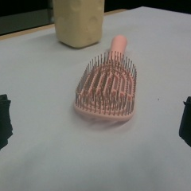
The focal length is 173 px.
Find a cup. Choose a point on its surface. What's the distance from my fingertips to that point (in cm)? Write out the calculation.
Where the fingertips would meet: pixel (93, 107), depth ~ 11.4 cm
Cup: pixel (79, 21), depth ~ 31.9 cm
Forward = object depth - fingertip depth = 31.9 - 11.4 = 20.5 cm
Right of the fingertips ~ -0.9 cm
Down from the fingertips ~ -14.6 cm
Straight-line distance = sqrt(forward**2 + right**2 + down**2) = sqrt(20.5**2 + (-0.9)**2 + (-14.6)**2) = 25.2 cm
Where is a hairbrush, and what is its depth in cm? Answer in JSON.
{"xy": [107, 85], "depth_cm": 22.3}
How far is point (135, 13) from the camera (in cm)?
59.2
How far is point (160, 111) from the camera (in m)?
0.209
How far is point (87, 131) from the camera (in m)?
0.185
